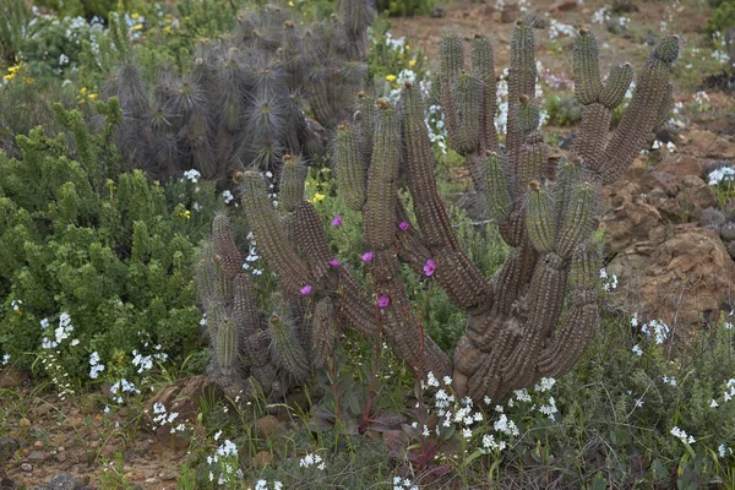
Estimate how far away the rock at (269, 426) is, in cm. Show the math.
Edges: (254, 425), (280, 425)
True span ≈ 11.9 cm
Span in pixels = 280 - 254 = 26 px
Focal length ≈ 920 px
Distance from the camera = focal length * true span / span in pixels = 920 * 11.9 / 26 = 421.1 cm
